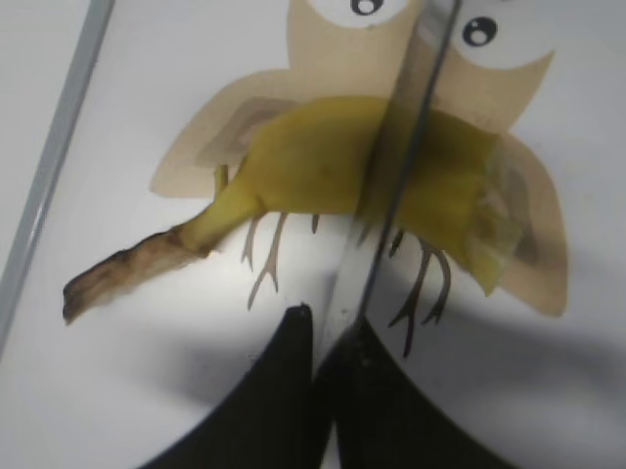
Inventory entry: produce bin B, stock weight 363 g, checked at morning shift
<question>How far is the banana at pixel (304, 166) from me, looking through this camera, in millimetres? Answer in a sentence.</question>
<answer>I'd estimate 136 millimetres.</answer>
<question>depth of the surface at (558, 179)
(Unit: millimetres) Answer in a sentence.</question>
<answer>I'd estimate 153 millimetres.</answer>
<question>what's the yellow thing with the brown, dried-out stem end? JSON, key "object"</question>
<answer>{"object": "banana"}</answer>
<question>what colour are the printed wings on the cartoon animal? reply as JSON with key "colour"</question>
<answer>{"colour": "tan"}</answer>
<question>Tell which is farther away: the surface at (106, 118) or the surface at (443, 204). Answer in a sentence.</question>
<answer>The surface at (106, 118), it's more distant.</answer>
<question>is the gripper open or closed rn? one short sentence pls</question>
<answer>The gripper looks closed.</answer>
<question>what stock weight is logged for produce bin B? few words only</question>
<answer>363 g</answer>
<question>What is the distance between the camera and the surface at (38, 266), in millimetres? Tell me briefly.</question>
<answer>About 163 millimetres.</answer>
